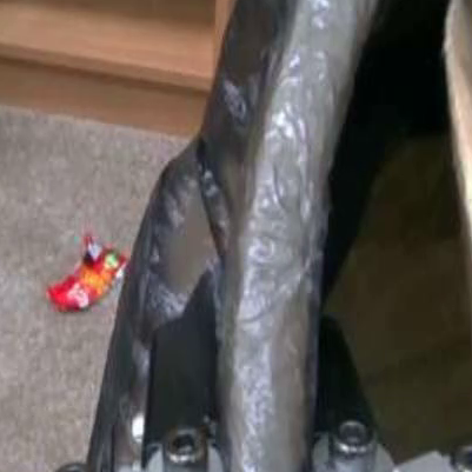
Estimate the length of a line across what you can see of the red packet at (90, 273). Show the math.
Actual size ≈ 7.1 cm
Edges: (64, 310), (109, 247)
Size in the image = √((109 − 64)² + (310 − 247)²) = 77 px
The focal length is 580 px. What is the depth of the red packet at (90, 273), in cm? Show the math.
Depth = focal length × actual size ÷ size in the image = 580 × 7.1 ÷ 77 = 53.5 cm
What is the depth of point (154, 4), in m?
0.740
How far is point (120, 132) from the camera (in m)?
0.688
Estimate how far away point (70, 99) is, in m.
0.702
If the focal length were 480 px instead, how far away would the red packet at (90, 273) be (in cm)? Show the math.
Depth = focal length × actual size ÷ size in the image = 480 × 7.1 ÷ 77 = 44.3 cm
